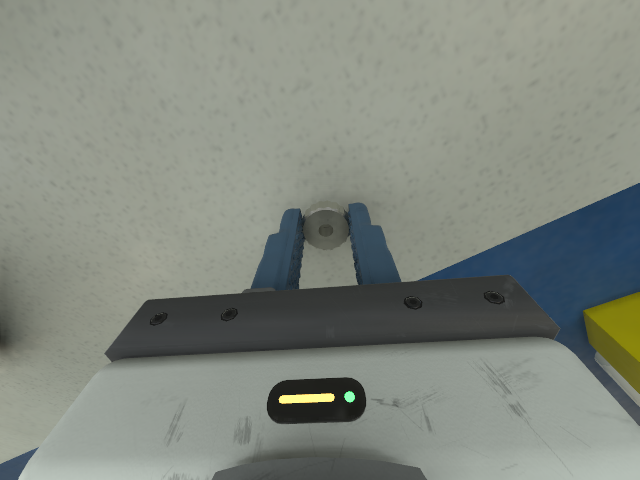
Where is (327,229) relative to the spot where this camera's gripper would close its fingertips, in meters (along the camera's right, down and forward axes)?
(0.001, 0.006, 0.001)

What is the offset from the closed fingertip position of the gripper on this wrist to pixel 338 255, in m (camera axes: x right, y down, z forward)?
(0.012, 0.025, 0.054)

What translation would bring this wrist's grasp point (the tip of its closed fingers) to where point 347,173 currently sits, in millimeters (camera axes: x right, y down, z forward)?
(15, -33, 17)

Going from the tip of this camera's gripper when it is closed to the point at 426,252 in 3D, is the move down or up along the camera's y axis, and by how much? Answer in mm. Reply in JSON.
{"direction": "down", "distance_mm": 23}

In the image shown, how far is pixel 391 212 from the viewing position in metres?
0.195

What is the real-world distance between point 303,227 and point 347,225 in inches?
1.02

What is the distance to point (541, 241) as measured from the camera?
1.142 m

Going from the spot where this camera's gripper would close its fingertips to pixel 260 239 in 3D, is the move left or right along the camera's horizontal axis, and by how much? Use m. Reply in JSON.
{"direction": "left", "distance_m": 0.051}

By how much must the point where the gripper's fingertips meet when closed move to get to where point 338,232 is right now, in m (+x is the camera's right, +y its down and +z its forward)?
(0.007, 0.008, -0.008)

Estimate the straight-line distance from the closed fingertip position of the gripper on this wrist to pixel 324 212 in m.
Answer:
0.015

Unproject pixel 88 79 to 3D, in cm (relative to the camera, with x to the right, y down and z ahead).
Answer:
(-13.5, -9.4, 15.3)

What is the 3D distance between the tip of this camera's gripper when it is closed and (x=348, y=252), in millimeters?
60

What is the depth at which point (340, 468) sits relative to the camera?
0.125 ft

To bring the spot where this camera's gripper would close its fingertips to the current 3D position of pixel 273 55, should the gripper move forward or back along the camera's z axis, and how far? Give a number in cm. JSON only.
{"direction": "back", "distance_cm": 1.8}

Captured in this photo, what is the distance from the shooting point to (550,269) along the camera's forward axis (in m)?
1.223

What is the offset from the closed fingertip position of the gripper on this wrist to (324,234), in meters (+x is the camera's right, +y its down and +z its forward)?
(-0.001, 0.009, -0.004)

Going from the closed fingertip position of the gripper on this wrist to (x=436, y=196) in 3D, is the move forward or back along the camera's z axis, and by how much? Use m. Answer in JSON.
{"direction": "forward", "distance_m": 0.025}

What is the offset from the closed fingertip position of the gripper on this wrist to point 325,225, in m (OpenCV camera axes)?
(0.000, 0.003, 0.005)

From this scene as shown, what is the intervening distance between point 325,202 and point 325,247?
2.8 cm

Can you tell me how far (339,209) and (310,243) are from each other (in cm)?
2.7
